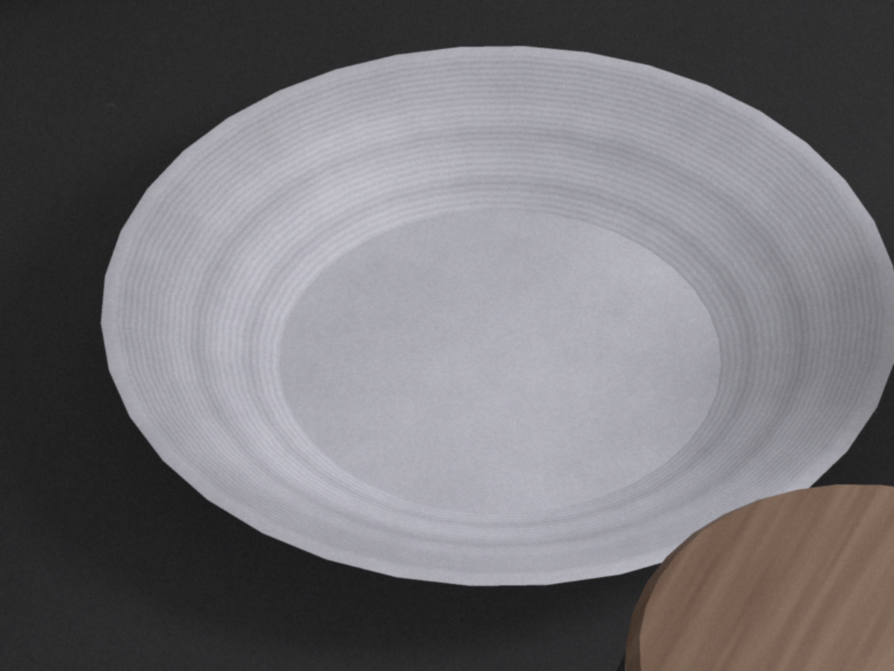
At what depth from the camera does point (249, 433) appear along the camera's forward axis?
2.401ft

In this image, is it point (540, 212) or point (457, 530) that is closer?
point (457, 530)

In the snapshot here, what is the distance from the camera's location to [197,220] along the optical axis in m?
0.771

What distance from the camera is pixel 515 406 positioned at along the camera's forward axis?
74.6 centimetres

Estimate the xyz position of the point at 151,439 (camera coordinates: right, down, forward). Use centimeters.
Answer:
(-5.9, 2.1, 71.5)

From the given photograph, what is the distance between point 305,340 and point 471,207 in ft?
0.181

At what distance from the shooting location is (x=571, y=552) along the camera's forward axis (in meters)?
0.698

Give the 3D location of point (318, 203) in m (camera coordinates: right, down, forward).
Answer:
(-0.028, -0.029, 0.785)

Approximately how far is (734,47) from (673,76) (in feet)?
0.152

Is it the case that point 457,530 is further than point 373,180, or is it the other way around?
point 373,180

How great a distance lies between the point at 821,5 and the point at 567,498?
0.179 m

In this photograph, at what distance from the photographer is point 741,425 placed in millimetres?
735

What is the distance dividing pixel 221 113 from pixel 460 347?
0.100 m

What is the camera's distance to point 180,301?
0.755m

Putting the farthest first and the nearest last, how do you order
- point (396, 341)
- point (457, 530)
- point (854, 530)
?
point (396, 341), point (457, 530), point (854, 530)

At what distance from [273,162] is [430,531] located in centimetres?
11.2

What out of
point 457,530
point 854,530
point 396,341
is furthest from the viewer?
point 396,341

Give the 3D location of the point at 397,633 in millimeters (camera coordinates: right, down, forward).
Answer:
(-10, 59, 705)

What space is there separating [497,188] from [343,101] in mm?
39

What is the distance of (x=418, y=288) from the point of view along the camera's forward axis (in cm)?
77.3

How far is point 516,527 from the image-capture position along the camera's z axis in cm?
71.5

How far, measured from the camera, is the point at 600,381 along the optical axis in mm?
751
